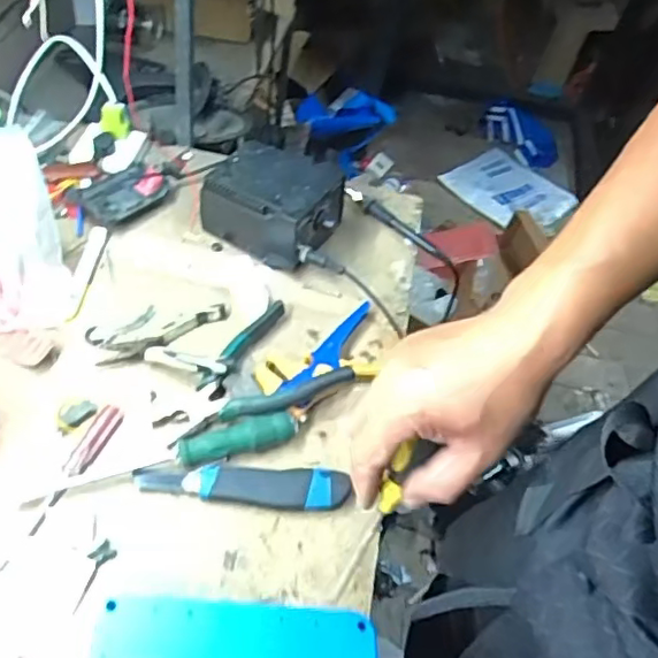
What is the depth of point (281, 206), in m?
0.772
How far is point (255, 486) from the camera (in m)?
0.598
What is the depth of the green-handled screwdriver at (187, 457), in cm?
61.6
